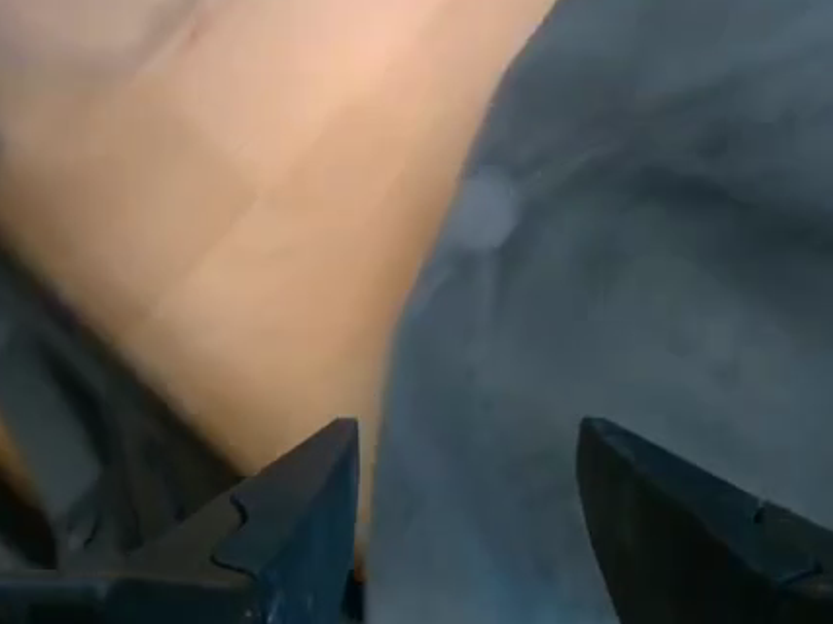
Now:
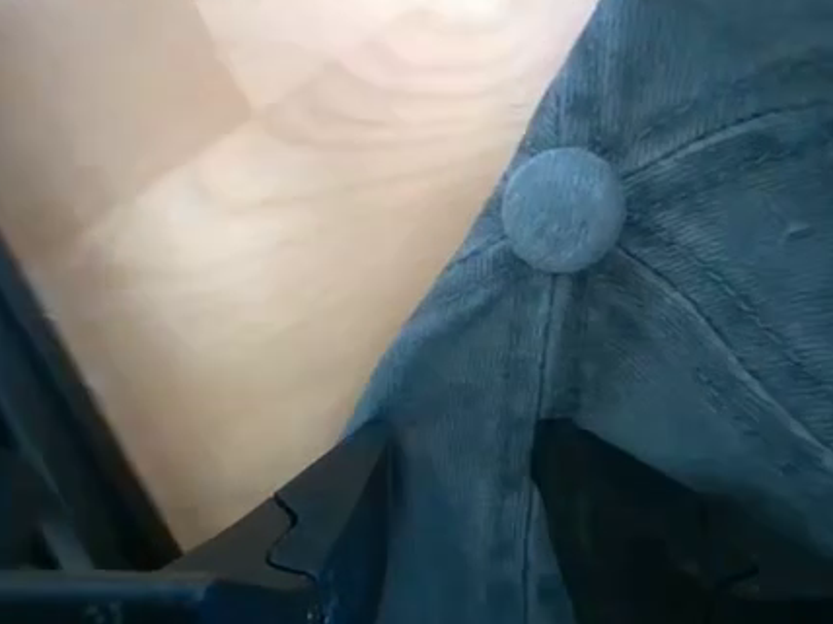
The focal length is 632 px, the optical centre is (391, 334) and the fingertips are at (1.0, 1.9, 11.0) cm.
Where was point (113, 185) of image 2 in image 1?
[169, 267]
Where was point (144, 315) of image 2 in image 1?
[213, 351]
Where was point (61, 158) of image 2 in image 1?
[130, 261]
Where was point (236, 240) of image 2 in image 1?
[265, 281]
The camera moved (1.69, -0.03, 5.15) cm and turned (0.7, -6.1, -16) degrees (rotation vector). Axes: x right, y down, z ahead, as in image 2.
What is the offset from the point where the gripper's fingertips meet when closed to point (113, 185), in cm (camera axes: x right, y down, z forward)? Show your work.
Same point in image 1: (169, 267)
Lens distortion: small
Without the rotation = (169, 267) rotated by (-0.7, 6.1, 16) degrees = (266, 229)
Shift in x = 266 - 113 = 153 px
Pixels from centre = 266 - 391 = -125 px
Depth = (focal length * move right - pixels from centre * move ahead) / shift = (632 * 1.69 - (-125) * 5.15) / 153 = (1068.08 - (-643.75)) / 153 = 1711.83 / 153 = 11.2 cm
Right of the camera = (x - centre x) * depth / focal length = (113 - 391) * 11.2 / 632 = -4.9 cm
Down from the camera = (y - centre y) * depth / focal length = (185 - 334) * 11.2 / 632 = -2.6 cm
Offset = (right, down, depth) - fingertips = (-4.9, -2.6, 11.2) - (1.0, 1.9, 11.0) = (-5.9, -4.5, 0.2) cm
Would the fingertips close on that exact spot? no
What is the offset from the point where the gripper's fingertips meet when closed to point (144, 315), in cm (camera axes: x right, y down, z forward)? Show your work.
Same point in image 1: (213, 351)
Lens distortion: small
Without the rotation = (213, 351) rotated by (-0.7, 6.1, 16) degrees = (284, 319)
Shift in x = 284 - 144 = 140 px
Pixels from centre = 284 - 391 = -107 px
Depth = (focal length * move right - pixels from centre * move ahead) / shift = (632 * 1.69 - (-107) * 5.15) / 140 = (1068.08 - (-551.05)) / 140 = 1619.13 / 140 = 11.6 cm
Right of the camera = (x - centre x) * depth / focal length = (144 - 391) * 11.6 / 632 = -4.5 cm
Down from the camera = (y - centre y) * depth / focal length = (315 - 334) * 11.6 / 632 = -0.3 cm
Offset = (right, down, depth) - fingertips = (-4.5, -0.3, 11.6) - (1.0, 1.9, 11.0) = (-5.5, -2.2, 0.6) cm
Would the fingertips close on that exact spot? no
